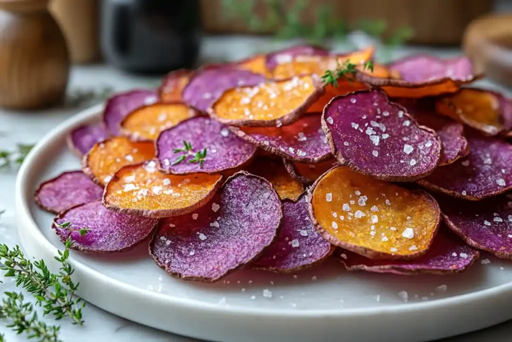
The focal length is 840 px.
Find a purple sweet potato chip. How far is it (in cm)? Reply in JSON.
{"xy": [428, 263], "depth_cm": 33.3}
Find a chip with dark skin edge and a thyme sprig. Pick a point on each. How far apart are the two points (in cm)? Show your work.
Chip with dark skin edge: at (220, 232), depth ≈ 34.7 cm
Thyme sprig: at (344, 72), depth ≈ 38.9 cm
Difference in the image plane ≈ 9.0 cm
Depth difference = 38.9 − 34.7 = 4.2 cm
Distance = √(difference in the image plane² + depth difference²) = √(9.0² + 4.2²) = 9.9 cm
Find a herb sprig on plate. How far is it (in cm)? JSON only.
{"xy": [190, 152], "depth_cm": 38.3}
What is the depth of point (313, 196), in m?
0.345
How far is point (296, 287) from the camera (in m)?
0.332
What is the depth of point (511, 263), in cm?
34.7
